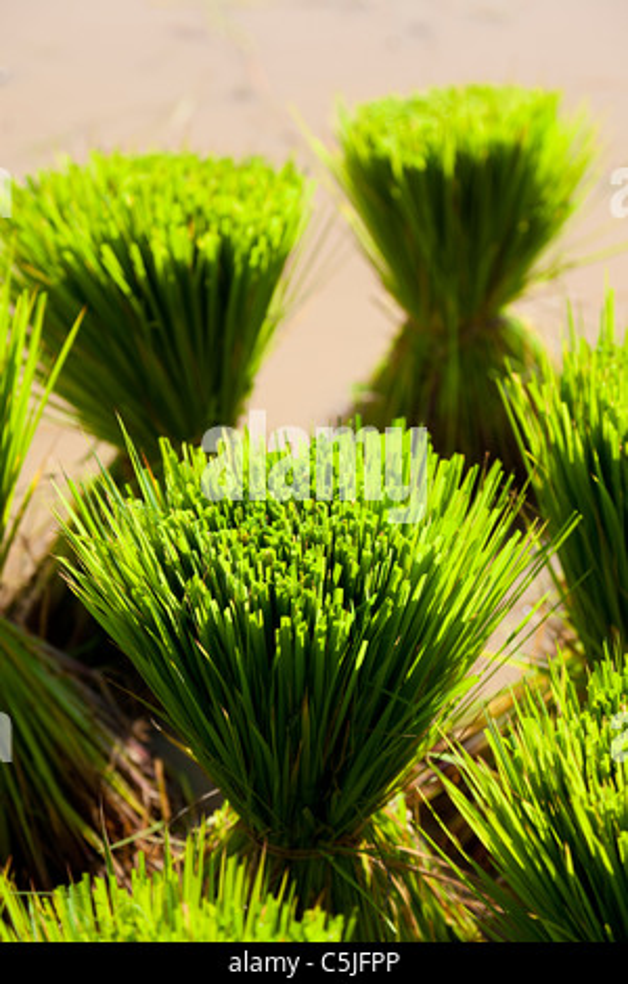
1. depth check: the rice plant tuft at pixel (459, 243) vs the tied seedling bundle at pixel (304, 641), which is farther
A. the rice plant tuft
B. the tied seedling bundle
A
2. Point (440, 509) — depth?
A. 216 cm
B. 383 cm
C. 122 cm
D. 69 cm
C
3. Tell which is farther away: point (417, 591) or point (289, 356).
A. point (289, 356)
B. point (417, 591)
A
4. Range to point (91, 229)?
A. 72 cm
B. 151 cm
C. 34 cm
B
